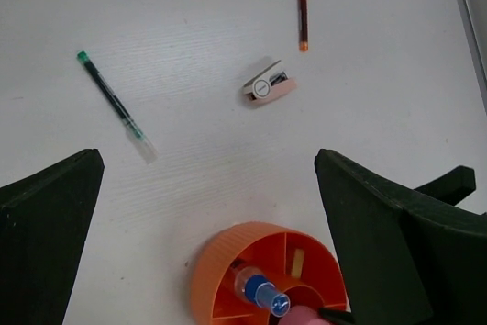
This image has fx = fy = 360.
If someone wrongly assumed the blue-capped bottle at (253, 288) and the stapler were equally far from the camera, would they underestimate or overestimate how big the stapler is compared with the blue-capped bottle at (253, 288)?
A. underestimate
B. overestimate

A

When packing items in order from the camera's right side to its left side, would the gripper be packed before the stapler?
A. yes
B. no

B

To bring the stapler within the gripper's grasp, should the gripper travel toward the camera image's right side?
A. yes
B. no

A

